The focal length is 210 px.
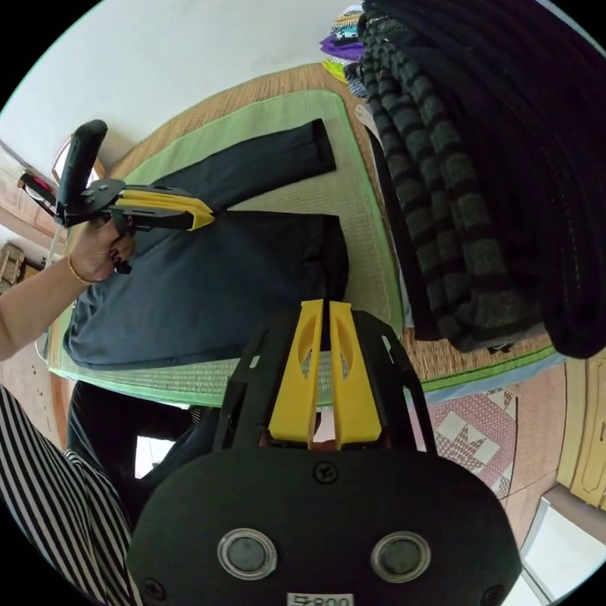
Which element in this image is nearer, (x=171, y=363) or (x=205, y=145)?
(x=171, y=363)

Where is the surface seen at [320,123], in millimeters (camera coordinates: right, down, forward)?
(23, -325, 304)

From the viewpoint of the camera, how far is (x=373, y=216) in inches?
9.33

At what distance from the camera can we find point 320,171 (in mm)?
274

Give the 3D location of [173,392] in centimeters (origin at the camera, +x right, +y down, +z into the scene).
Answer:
(-17.9, 11.9, 24.8)

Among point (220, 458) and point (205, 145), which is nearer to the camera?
point (220, 458)

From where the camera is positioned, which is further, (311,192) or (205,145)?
(205,145)

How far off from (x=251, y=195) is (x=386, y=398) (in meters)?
0.32

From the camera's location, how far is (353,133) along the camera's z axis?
0.29 m

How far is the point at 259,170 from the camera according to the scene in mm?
305

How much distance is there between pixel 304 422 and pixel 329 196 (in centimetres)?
26.9

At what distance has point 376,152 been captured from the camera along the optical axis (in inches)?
8.74

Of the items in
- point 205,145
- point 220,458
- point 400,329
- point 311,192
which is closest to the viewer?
point 220,458

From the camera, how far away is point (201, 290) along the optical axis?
0.835 feet

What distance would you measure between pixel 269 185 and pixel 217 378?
27.2 cm

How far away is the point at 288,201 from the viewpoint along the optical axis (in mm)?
276

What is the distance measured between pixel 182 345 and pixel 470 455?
97.5 centimetres

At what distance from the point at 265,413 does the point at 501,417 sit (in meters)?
0.98

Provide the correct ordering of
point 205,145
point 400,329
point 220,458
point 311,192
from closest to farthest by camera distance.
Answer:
point 220,458 → point 400,329 → point 311,192 → point 205,145

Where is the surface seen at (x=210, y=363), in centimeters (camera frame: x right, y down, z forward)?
(-11.4, 7.3, 24.1)

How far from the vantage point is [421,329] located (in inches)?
6.78

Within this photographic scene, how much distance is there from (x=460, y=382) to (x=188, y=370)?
32.1cm

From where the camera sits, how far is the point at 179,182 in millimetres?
371
